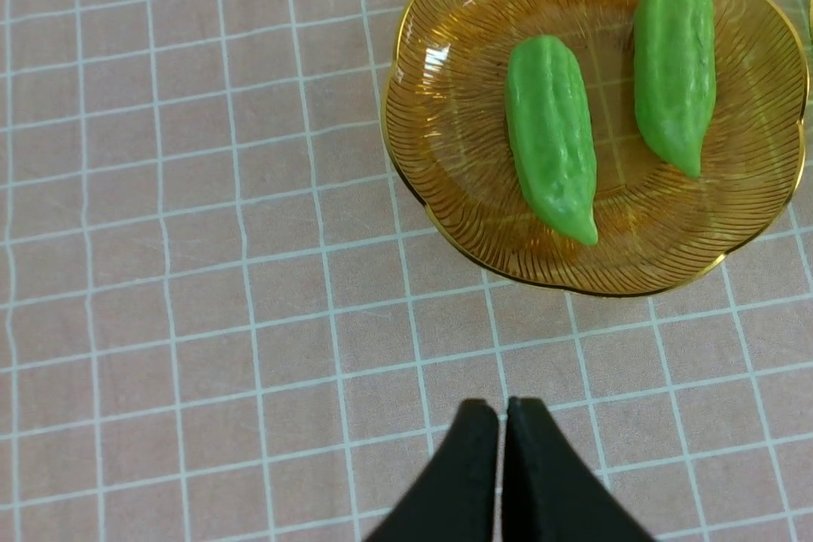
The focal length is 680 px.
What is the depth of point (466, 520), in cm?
7.8
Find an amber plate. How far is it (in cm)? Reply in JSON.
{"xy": [677, 220], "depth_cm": 41.4}
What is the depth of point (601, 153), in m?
0.43
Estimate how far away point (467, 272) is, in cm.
41.3
